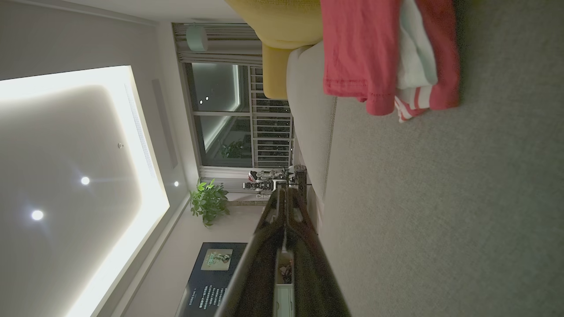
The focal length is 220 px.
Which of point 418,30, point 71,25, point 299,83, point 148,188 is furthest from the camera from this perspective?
point 148,188

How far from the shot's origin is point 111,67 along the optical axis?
2.401 metres

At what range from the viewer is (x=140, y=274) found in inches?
108.57

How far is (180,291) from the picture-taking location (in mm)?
2621

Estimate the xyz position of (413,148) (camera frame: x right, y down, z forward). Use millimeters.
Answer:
(111, -24, 183)

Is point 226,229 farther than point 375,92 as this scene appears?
Yes

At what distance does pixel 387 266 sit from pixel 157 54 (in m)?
4.270

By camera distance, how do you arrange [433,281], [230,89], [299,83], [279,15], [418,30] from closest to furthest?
[418,30]
[433,281]
[279,15]
[299,83]
[230,89]

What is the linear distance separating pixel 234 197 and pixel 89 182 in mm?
2244

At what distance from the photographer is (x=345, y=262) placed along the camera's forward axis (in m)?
0.341

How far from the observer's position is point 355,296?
0.305 m

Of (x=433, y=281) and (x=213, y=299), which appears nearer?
(x=433, y=281)

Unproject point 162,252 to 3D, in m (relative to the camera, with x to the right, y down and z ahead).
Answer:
(-1.750, 1.106, 3.135)

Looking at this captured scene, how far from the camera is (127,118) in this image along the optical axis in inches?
106.56

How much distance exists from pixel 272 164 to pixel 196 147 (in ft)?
5.120

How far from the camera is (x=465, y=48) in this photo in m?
0.132

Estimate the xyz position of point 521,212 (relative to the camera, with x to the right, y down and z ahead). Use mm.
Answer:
(126, 19, 109)

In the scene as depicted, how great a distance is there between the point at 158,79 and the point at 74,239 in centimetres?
259.5

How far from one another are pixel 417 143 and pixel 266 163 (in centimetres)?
447.7

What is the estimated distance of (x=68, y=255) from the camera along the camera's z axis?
1.923 m

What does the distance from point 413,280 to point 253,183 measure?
10.554 feet

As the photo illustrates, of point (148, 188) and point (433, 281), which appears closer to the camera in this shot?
point (433, 281)

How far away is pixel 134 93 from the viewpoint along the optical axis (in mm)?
2758
